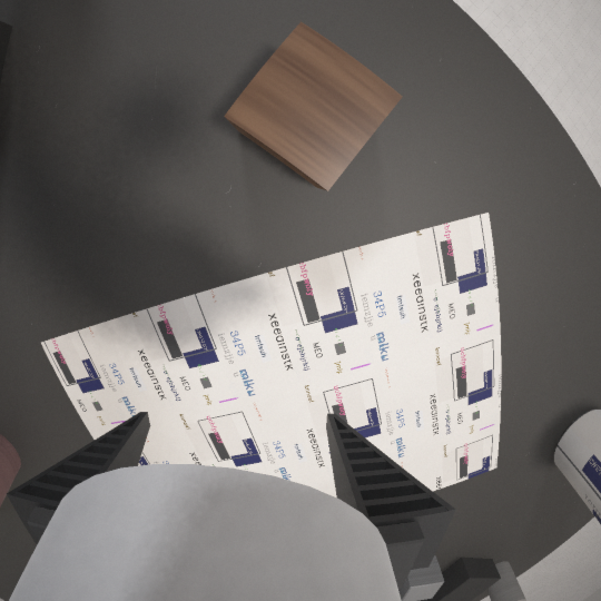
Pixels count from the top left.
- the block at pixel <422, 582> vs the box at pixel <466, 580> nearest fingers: block
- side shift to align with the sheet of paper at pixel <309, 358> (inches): 1.4 right
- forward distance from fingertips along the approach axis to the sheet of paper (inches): 3.8
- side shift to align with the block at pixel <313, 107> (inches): 1.1 right
